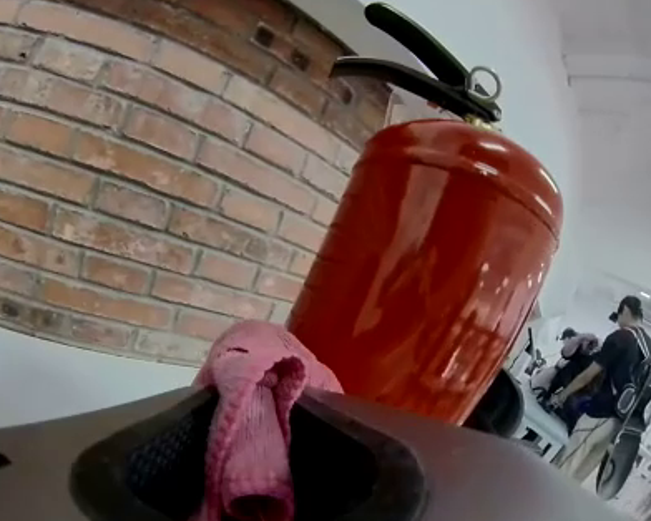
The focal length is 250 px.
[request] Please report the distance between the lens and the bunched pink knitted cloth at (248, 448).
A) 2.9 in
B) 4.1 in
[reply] A)
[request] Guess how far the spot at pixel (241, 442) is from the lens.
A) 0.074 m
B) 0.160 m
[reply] A)
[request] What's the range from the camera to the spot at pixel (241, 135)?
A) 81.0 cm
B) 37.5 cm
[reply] B)
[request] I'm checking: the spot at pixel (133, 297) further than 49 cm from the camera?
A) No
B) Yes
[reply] A)
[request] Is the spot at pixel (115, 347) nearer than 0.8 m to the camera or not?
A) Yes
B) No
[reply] A)
